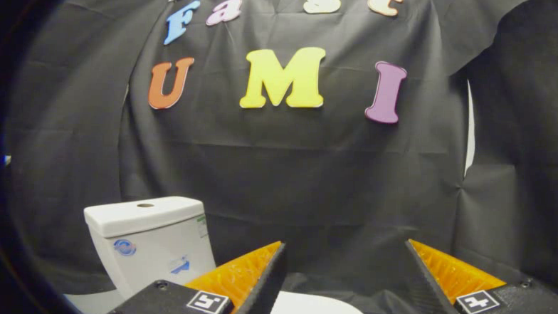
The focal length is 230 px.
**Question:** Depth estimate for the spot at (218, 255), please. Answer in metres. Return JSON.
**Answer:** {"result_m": 1.114}

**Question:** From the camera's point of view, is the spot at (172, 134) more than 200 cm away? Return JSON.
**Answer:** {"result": false}

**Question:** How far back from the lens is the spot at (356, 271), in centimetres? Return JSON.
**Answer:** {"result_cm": 92.2}

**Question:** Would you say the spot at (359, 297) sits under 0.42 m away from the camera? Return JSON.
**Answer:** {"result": false}

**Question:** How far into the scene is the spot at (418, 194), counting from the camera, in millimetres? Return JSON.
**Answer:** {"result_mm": 778}

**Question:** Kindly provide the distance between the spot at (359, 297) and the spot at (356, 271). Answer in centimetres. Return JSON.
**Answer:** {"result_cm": 19.4}

